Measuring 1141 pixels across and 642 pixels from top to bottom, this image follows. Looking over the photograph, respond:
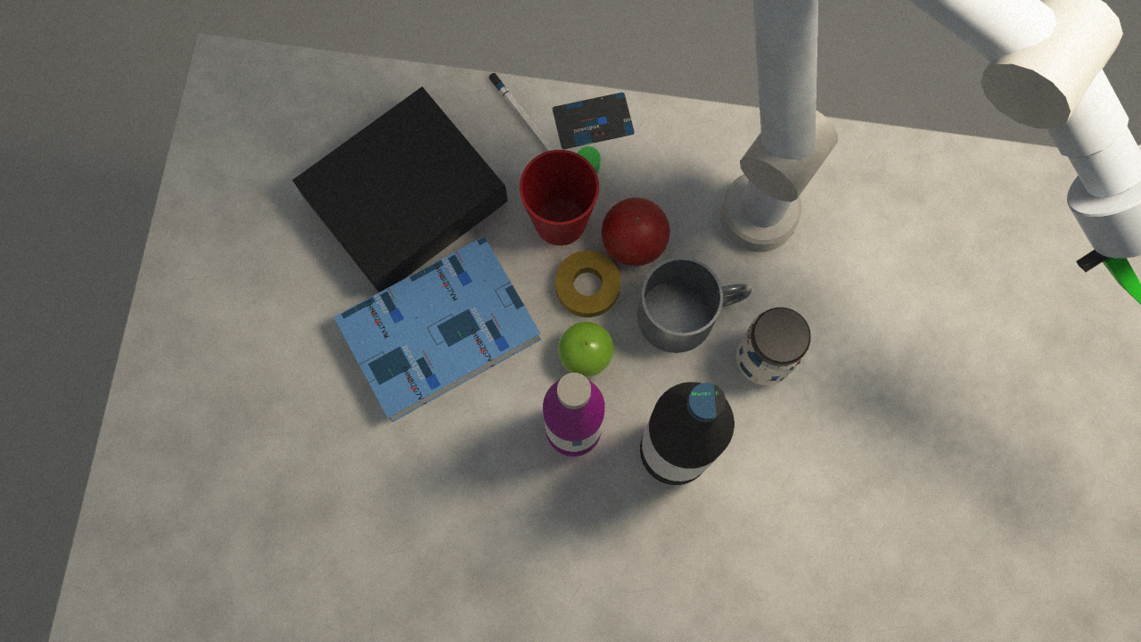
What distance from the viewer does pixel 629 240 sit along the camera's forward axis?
4.027 ft

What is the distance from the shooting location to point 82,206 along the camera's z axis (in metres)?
2.077

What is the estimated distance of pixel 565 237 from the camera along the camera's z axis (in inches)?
49.27

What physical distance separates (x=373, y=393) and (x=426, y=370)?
7.0cm

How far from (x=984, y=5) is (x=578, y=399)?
460 mm

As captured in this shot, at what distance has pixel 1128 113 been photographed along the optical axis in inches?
83.42

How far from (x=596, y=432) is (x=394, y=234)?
31.4cm

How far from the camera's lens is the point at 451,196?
1253 mm

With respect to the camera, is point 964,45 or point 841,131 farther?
point 964,45

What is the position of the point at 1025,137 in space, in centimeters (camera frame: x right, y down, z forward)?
(83.1, -33.5, 210.8)

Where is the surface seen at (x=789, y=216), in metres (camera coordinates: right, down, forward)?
(0.240, -0.115, 1.264)

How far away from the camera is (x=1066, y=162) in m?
1.317

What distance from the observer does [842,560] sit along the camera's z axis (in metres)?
1.209

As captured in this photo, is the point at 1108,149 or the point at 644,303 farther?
the point at 644,303

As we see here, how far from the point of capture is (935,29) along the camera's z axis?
2160 millimetres

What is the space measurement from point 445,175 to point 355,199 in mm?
101

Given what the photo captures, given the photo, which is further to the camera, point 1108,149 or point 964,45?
point 964,45
